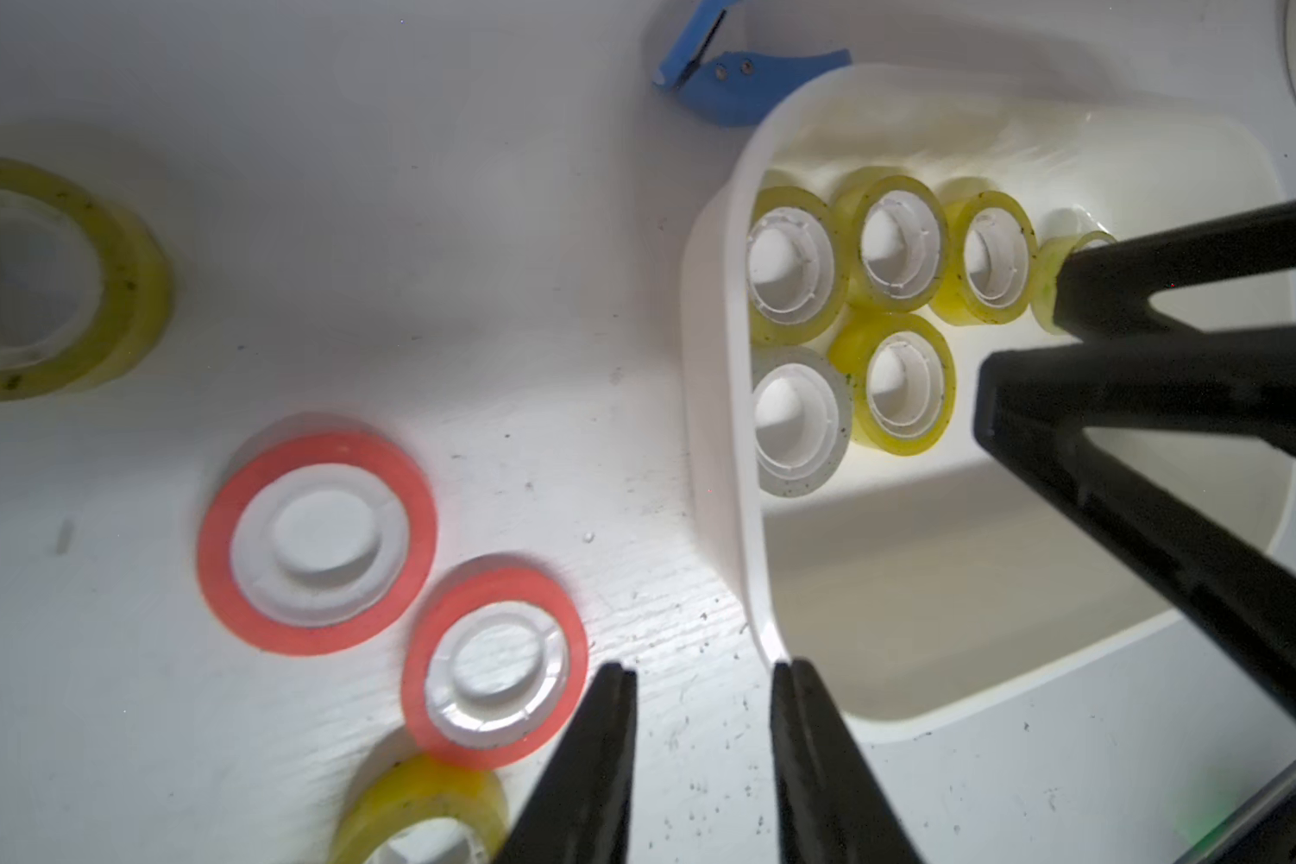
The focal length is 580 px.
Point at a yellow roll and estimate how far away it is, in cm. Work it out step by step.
Pixel: (106, 331)
Edges: (31, 165), (31, 396)
Apparent span = 396 − 165 = 231 px
Actual span ≈ 4.6 cm
Depth = focal length × actual span / apparent span = 580 × 4.6 / 231 = 11.5 cm
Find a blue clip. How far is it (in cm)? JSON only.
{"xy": [732, 87], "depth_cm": 18.0}
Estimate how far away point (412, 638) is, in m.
0.17
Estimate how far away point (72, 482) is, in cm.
13.7
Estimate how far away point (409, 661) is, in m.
0.16
